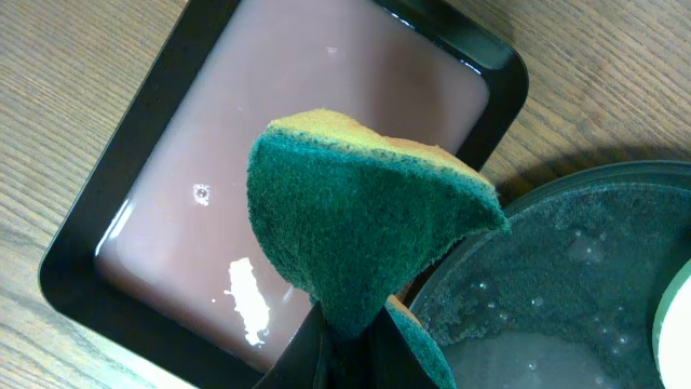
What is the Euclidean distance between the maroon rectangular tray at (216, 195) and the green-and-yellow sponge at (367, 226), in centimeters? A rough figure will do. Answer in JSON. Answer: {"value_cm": 19}
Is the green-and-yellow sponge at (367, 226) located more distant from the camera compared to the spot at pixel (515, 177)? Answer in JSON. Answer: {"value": false}
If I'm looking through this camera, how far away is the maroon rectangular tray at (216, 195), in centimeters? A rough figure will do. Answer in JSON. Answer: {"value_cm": 24}
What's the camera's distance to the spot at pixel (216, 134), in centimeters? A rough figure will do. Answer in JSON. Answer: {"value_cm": 23}
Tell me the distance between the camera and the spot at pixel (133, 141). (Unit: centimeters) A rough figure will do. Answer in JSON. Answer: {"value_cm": 21}
